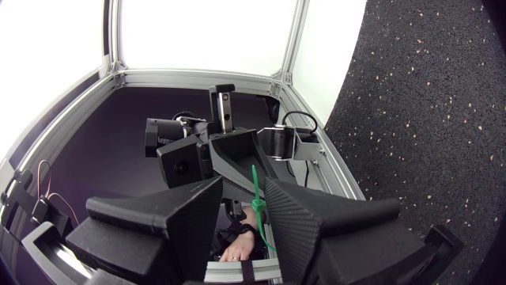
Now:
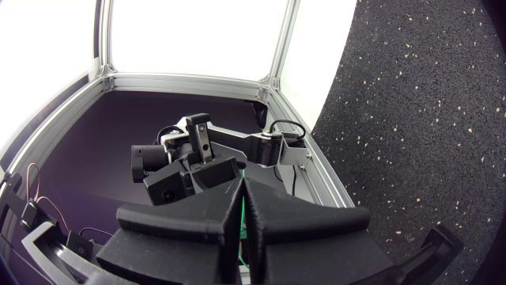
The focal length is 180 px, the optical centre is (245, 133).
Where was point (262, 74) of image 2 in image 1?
[274, 68]
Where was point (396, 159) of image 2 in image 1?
[408, 155]
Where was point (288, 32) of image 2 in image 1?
[299, 26]
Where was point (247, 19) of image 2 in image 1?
[258, 14]
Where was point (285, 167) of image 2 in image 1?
[297, 162]
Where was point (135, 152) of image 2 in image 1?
moved
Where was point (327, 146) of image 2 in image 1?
[340, 141]
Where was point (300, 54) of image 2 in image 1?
[312, 49]
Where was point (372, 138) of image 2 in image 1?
[385, 134]
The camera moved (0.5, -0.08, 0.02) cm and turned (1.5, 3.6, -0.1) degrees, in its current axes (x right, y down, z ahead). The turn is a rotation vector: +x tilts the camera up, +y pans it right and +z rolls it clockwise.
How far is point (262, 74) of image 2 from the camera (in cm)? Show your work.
Match in image 1: (274, 68)
Lens distortion: small
Without the rotation = (274, 68) rotated by (-1.5, -3.6, 0.1) degrees = (262, 74)
Parallax in x = 262 - 262 = 0 px, too small to triangulate
Depth ~ 74.5 cm
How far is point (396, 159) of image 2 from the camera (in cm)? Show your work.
Match in image 1: (408, 155)
Lens distortion: too large to triangulate
Depth ~ 20.3 cm
